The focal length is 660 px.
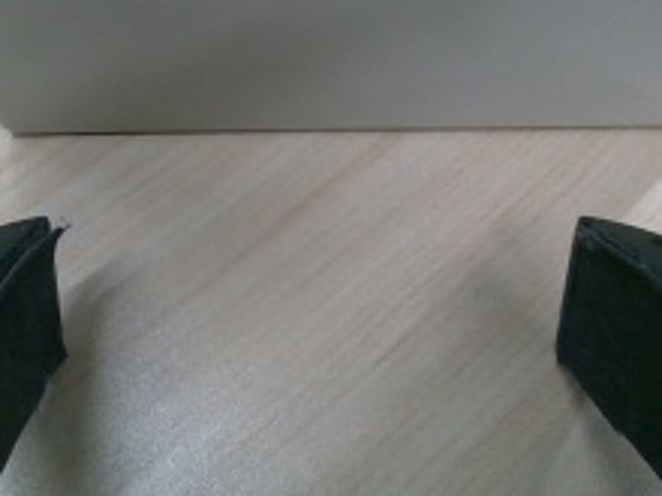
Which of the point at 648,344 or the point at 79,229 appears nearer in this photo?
the point at 648,344

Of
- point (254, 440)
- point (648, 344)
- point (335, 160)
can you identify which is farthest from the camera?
point (335, 160)

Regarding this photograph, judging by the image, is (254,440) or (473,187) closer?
(254,440)

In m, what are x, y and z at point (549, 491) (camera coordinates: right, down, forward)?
(0.033, 0.037, 0.107)

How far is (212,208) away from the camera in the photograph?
0.12 meters

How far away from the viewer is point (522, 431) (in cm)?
11.1

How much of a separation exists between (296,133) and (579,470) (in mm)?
76

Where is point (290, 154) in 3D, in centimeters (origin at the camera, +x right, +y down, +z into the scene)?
(-0.8, -1.8, 12.8)

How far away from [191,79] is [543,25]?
0.200 ft

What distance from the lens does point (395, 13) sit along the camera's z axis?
107 millimetres

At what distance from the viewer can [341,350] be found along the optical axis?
0.369ft

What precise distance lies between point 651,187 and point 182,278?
0.09 m

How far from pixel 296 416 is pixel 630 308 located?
0.05 metres

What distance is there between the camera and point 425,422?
0.358ft

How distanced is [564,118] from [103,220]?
0.301ft

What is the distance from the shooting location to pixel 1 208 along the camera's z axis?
4.55 inches

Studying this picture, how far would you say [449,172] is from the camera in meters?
0.13

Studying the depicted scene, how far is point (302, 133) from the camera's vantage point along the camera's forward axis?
13.0 centimetres

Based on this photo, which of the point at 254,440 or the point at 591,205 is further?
the point at 591,205

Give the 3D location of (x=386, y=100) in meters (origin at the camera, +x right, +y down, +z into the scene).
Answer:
(0.010, -0.028, 0.125)

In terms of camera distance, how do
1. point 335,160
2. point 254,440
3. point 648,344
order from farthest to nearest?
1. point 335,160
2. point 254,440
3. point 648,344

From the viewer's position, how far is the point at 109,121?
121mm

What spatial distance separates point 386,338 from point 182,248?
0.04 meters
